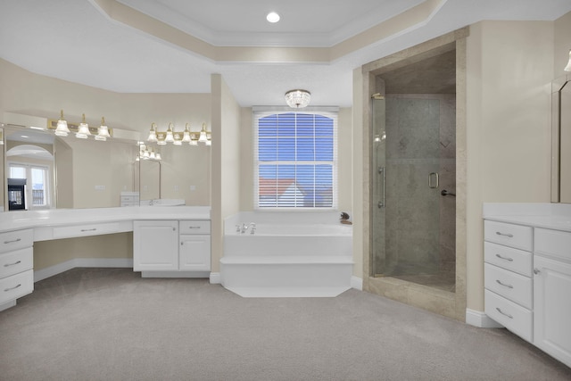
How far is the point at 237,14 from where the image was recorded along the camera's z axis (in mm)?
2578

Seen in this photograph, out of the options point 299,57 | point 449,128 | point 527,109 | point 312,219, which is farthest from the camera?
point 312,219

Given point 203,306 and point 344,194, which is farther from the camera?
point 344,194

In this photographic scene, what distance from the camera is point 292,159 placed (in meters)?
4.58

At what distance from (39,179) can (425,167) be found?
474 cm

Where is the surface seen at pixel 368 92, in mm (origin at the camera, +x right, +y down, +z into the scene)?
(886, -1054, 2947)

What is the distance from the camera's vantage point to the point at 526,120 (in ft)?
7.11

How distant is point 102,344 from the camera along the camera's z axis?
194cm

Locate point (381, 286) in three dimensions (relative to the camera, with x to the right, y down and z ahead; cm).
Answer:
(99, 99, 283)

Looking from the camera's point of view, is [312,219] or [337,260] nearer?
[337,260]

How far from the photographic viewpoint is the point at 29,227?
263cm

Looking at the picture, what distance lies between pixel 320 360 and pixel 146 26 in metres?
3.06

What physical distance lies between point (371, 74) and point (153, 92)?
116 inches

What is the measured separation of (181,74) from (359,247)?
290cm

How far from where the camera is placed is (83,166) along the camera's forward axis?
3.55 m

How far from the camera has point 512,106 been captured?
85.6 inches

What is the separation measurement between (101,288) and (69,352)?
1358 millimetres

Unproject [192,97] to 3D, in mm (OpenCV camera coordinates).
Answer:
(-1331, -1324, 3918)

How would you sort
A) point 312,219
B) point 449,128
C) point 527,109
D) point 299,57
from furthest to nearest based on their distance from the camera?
point 312,219
point 449,128
point 299,57
point 527,109

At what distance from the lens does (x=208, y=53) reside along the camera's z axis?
2895 mm

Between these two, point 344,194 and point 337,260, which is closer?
point 337,260

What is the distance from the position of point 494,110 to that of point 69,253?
5.12m

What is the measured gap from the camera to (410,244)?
3566mm
